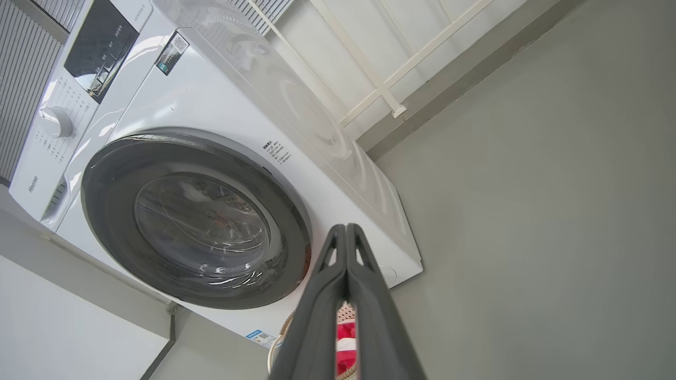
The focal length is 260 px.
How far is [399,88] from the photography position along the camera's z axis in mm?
1261

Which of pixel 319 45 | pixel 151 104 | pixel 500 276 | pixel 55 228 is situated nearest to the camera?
pixel 151 104

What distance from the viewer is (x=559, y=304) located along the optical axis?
0.39 meters

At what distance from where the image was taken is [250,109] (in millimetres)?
413

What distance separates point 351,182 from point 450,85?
0.79m

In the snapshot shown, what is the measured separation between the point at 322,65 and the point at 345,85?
5.26 inches

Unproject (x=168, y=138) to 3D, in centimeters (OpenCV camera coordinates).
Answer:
(-25.5, -8.1, 39.7)

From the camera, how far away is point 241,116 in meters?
0.42

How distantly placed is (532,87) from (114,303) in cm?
228.1

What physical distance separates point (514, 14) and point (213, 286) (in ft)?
4.89

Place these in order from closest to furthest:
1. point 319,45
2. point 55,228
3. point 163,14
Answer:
point 163,14 < point 55,228 < point 319,45

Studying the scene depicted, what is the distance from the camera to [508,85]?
876mm

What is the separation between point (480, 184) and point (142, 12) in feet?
2.50

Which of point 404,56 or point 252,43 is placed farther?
point 404,56

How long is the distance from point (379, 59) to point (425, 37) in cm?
21.3

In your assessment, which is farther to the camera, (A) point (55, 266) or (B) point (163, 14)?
(A) point (55, 266)

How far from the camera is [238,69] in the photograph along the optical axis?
1.430 feet

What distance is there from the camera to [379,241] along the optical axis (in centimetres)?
54.9

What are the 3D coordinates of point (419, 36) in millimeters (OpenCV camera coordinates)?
(370, -668, 1107)

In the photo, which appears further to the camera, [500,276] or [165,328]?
[165,328]

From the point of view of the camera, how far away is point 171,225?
583 mm

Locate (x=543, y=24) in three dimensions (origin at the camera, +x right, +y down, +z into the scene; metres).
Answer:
(0.784, -0.623, 0.926)

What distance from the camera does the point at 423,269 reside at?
62.4 cm
